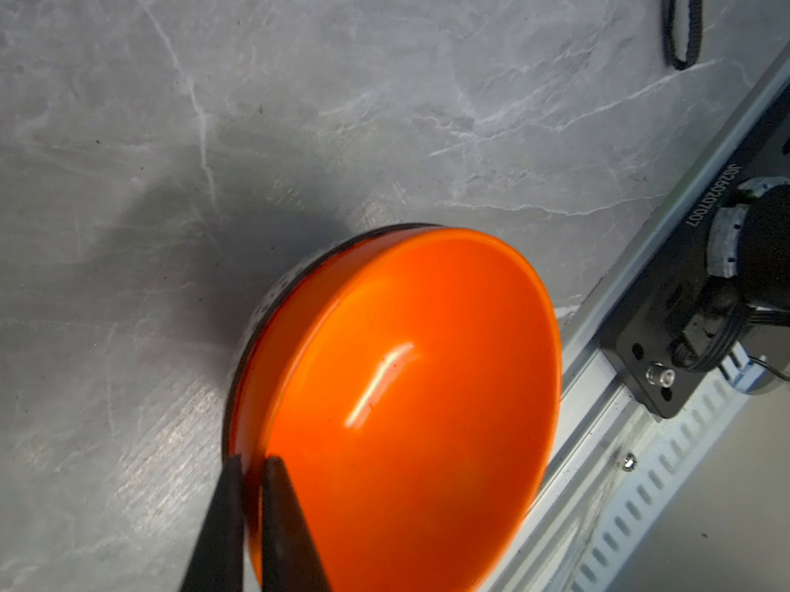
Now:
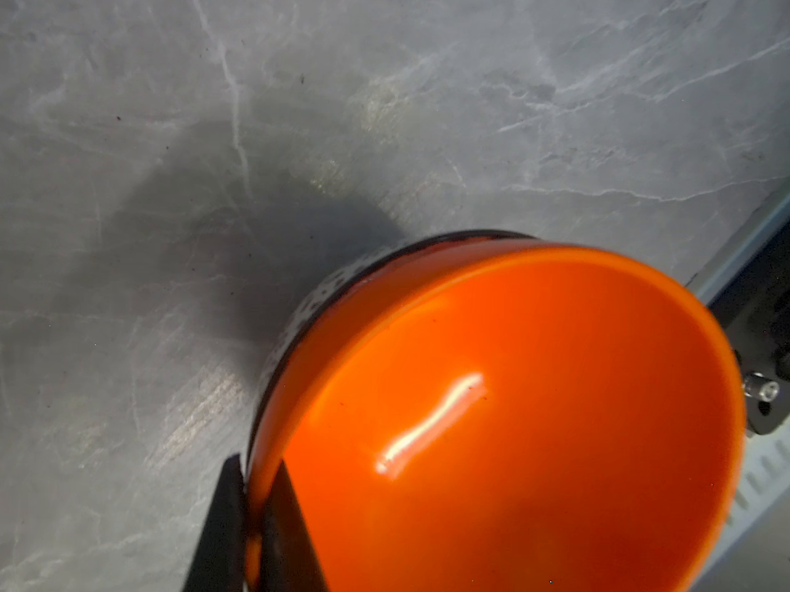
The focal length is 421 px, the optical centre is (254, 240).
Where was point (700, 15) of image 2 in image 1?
[586, 62]
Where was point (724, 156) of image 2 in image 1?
[615, 177]
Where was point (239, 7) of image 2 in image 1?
[205, 48]
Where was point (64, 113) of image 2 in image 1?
[48, 137]
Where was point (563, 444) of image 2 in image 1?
[487, 416]
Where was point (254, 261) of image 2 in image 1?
[220, 270]
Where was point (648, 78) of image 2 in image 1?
[550, 112]
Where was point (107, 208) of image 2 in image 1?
[86, 222]
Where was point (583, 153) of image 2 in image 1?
[501, 174]
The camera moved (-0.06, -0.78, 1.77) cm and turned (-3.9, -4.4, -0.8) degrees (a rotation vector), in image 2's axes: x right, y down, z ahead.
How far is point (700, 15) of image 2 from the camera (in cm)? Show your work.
Match in image 1: (586, 62)
Lens distortion: small, but non-square pixels can throw off triangulation
Estimated depth: about 17.0 cm
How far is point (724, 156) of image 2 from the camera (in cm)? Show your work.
Match in image 1: (615, 177)
Lens distortion: small
Without the rotation = (615, 177) rotated by (3.9, 4.4, 0.8) degrees = (682, 147)
Disparity in x = 682 - 724 = -42 px
Pixels from centre = 682 - 254 = 428 px
Depth = (focal length * move right - pixels from centre * move ahead) / disparity = (421 * (-0.06) - 428 * 1.77) / (-42) = (-25.26 - 757.56) / (-42) = -782.82 / (-42) = 18.6 cm
